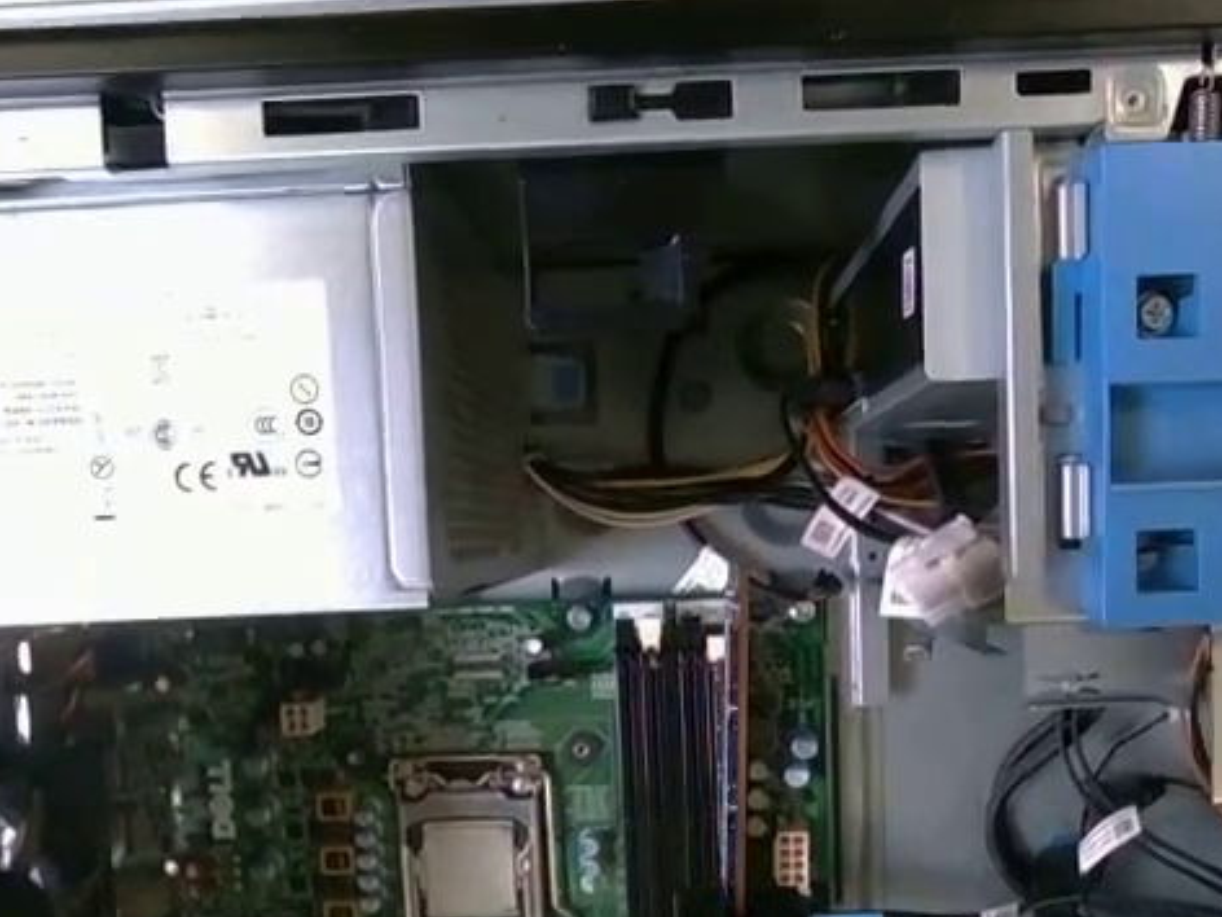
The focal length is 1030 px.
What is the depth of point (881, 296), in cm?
22.2
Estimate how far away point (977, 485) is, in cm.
32.0
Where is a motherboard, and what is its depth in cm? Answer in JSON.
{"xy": [244, 755], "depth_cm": 33.9}
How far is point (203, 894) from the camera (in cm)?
34.4
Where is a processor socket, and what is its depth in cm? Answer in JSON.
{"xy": [467, 874], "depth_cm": 33.6}
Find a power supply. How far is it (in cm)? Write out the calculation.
Pixel: (112, 415)
Edge pixels: (163, 193), (181, 618)
Span in the image = √((181 - 163)² + (618 - 193)²) = 425 px
Real span ≈ 7.7 cm
Depth = focal length · real span / span in the image = 1030 · 7.7 / 425 = 18.7 cm
